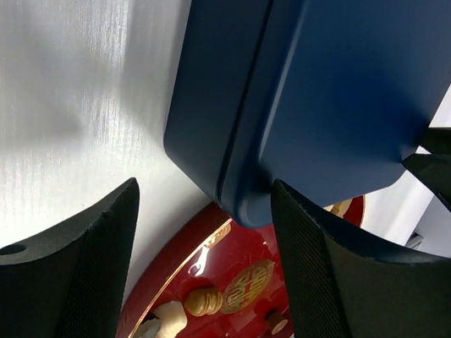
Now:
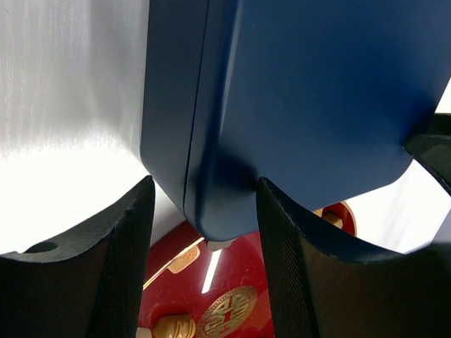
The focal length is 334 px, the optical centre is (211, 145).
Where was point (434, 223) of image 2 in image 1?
[426, 196]
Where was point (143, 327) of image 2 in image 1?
[175, 300]
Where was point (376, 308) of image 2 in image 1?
on the gripper
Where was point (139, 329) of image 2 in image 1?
[173, 302]
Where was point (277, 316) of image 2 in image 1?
on the gripper
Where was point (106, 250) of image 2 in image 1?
on the gripper
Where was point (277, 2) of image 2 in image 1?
out of view
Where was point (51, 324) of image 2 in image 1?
on the gripper
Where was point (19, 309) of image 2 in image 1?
on the gripper
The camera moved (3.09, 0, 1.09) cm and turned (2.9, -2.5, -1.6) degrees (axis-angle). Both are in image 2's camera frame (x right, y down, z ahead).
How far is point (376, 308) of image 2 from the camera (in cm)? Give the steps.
Match in image 1: it moves with the camera, so can't triangulate
Depth by eye ~ 5.0 cm
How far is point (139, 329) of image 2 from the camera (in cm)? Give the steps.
Match in image 1: (173, 302)
Lens distortion: small
With the camera's turn undone = (173, 302) rotated by (-2.9, 2.5, 1.6) degrees = (182, 321)
Disparity in x = 182 - 139 = 43 px
Pixels from centre = 182 - 211 = -29 px
Depth = (focal length * move right - pixels from centre * move ahead) / disparity = (334 * 3.09 - (-29) * 1.09) / 43 = (1032.06 - (-31.61)) / 43 = 1063.67 / 43 = 24.7 cm
